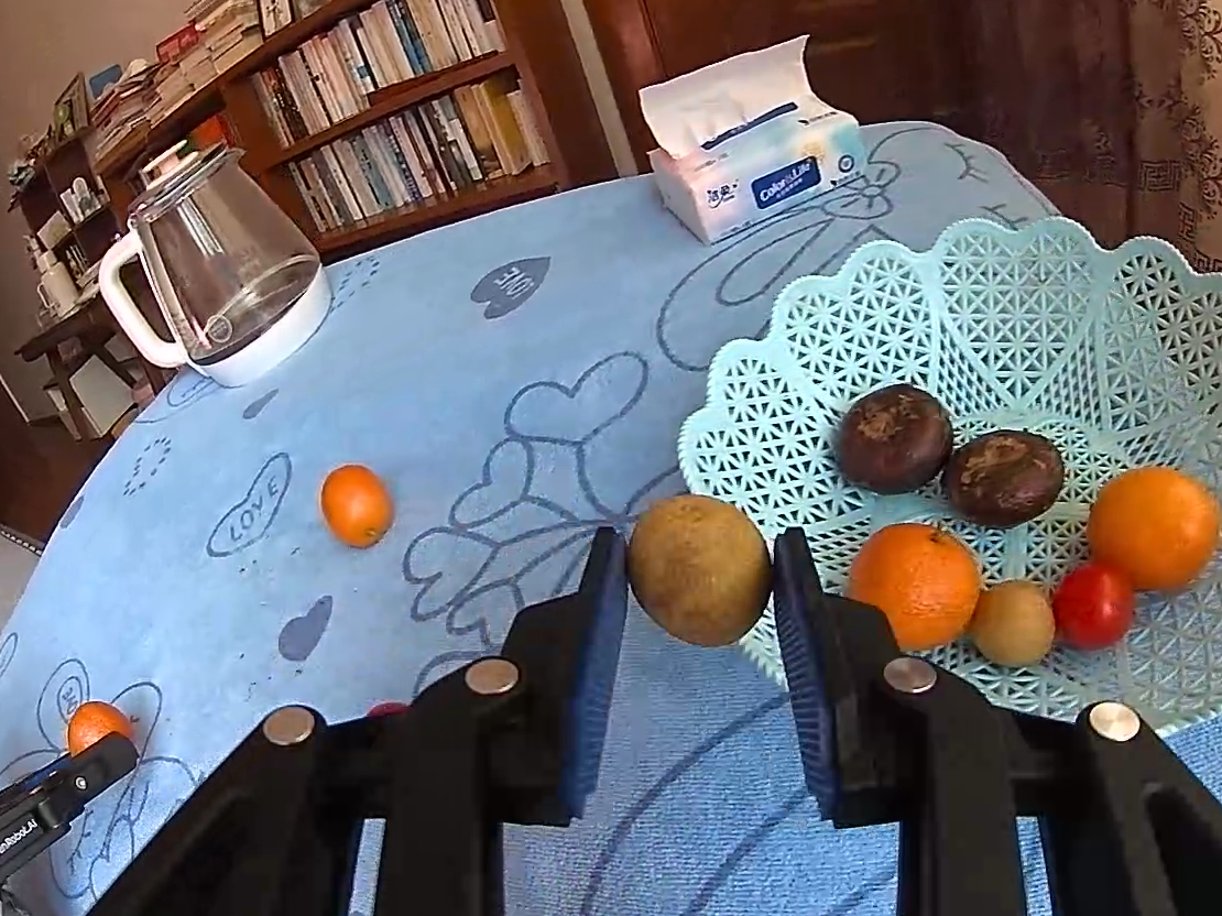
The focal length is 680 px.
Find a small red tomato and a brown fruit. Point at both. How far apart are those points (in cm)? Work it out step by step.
Small red tomato: pixel (1095, 600), depth ≈ 15.7 cm
Brown fruit: pixel (894, 440), depth ≈ 22.3 cm
Offset in the image plane ≈ 6.0 cm
Depth offset = 22.3 - 15.7 = 6.6 cm
Total distance = sqrt(offset in the image plane^2 + depth offset^2) = sqrt(6.0^2 + 6.6^2) = 8.9 cm
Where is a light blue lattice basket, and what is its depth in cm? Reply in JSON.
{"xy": [1132, 357], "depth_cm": 22.5}
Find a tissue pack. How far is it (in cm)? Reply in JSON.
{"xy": [746, 138], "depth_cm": 41.8}
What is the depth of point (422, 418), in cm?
36.2
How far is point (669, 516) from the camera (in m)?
0.12
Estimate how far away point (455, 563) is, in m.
0.27
